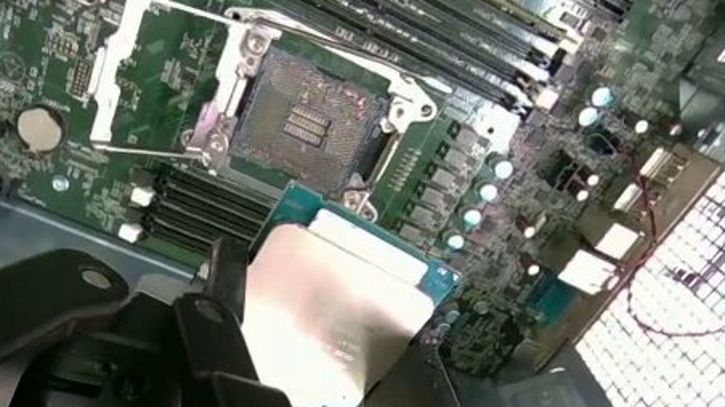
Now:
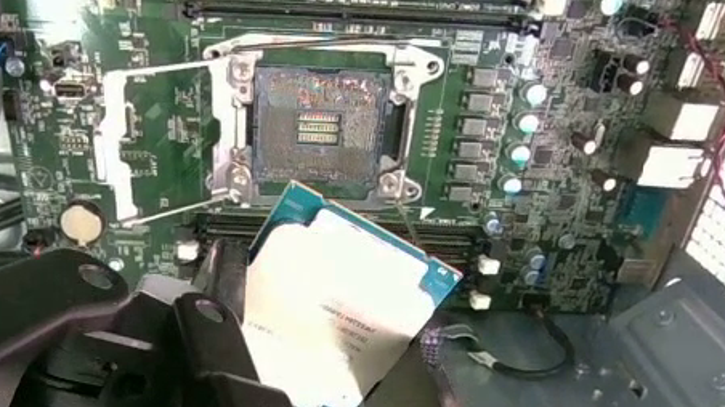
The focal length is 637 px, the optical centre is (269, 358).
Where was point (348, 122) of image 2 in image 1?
[336, 131]
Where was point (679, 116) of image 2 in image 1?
[608, 231]
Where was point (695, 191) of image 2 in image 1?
[598, 299]
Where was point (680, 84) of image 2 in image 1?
[616, 205]
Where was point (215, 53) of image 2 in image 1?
[236, 16]
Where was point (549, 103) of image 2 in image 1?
[509, 181]
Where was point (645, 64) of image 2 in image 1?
[595, 178]
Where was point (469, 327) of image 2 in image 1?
hidden
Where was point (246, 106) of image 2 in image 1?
[248, 78]
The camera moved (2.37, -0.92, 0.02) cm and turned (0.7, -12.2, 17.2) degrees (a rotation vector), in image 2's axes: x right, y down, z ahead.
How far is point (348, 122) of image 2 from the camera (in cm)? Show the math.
Match in image 1: (336, 131)
Lens distortion: small
With the camera's turn undone = (336, 131) rotated by (-0.7, 12.2, -17.2) degrees = (403, 102)
Parallax in x = 403 - 348 = 55 px
Pixels from centre = 403 - 269 = 134 px
Depth = (focal length × move right - pixels from centre × move ahead) / parallax = (637 × 2.37 - 134 × 0.02) / 55 = (1509.69 - 2.68) / 55 = 1507.01 / 55 = 27.4 cm
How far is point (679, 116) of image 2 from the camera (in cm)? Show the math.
Match in image 1: (608, 231)
Lens distortion: small
With the camera's turn undone = (608, 231) rotated by (-0.7, 12.2, -17.2) degrees = (740, 91)
Parallax in x = 740 - 679 = 61 px
Pixels from centre = 740 - 269 = 471 px
Depth = (focal length × move right - pixels from centre × move ahead) / parallax = (637 × 2.37 - 471 × 0.02) / 61 = (1509.69 - 9.42) / 61 = 1500.27 / 61 = 24.6 cm
